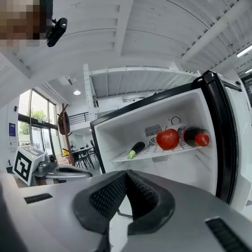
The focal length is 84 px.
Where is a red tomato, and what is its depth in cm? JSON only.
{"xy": [167, 139], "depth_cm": 25.6}
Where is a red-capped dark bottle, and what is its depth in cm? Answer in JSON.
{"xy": [192, 135], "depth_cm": 18.9}
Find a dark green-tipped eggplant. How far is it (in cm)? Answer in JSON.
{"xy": [136, 150], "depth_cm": 34.2}
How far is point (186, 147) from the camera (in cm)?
23.0
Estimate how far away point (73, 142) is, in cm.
507.4
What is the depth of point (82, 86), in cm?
445.8
